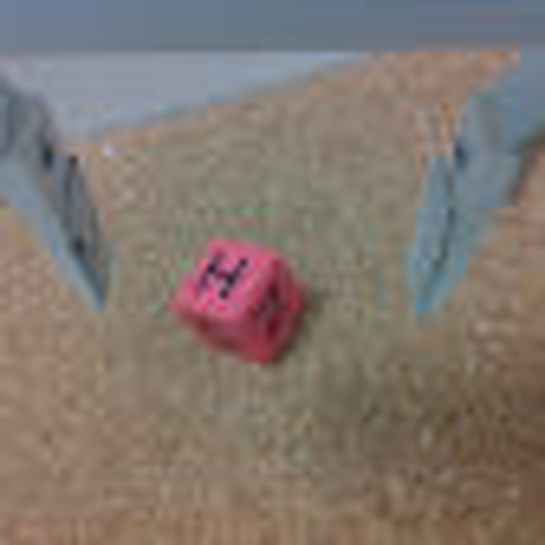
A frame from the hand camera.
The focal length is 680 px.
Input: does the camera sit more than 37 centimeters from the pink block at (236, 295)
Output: no
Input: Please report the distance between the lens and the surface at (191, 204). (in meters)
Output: around 0.357 meters
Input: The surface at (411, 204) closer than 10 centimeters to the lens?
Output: no
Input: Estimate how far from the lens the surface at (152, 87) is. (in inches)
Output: around 16.7 inches
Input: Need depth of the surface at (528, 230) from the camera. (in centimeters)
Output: around 27.5 centimeters
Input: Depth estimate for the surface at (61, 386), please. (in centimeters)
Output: around 31.1 centimeters
